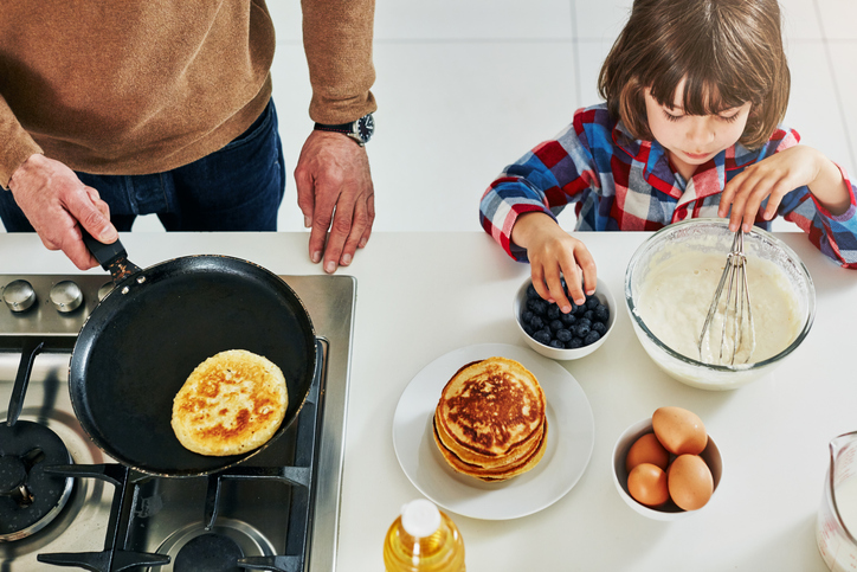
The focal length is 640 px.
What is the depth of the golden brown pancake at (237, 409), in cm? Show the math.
Edge pixels: (173, 402), (288, 402)
True span ≈ 17.0 cm
Span in pixels = 288 − 173 = 115 px
Depth = focal length × true span / span in pixels = 640 × 17.0 / 115 = 94.6 cm
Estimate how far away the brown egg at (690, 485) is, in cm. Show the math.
Edge pixels: (690, 454), (690, 510)
True span ≈ 6.9 cm
Span in pixels = 510 − 454 = 56 px
Depth = focal length × true span / span in pixels = 640 × 6.9 / 56 = 78.9 cm
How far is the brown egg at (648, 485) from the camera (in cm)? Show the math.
Edge pixels: (648, 463), (648, 506)
True span ≈ 5.4 cm
Span in pixels = 506 − 463 = 43 px
Depth = focal length × true span / span in pixels = 640 × 5.4 / 43 = 80.4 cm
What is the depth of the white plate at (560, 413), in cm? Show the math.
Edge pixels: (392, 431), (595, 431)
True span ≈ 29.2 cm
Span in pixels = 595 − 392 = 203 px
Depth = focal length × true span / span in pixels = 640 × 29.2 / 203 = 92.1 cm
